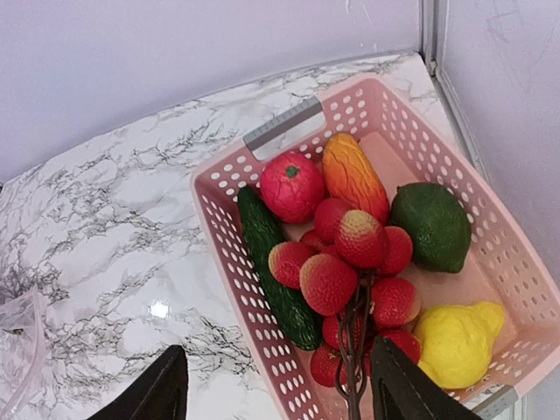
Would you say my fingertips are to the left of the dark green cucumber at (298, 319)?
Yes.
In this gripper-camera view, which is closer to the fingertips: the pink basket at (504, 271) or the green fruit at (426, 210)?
green fruit
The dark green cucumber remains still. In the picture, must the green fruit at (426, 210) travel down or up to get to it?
down
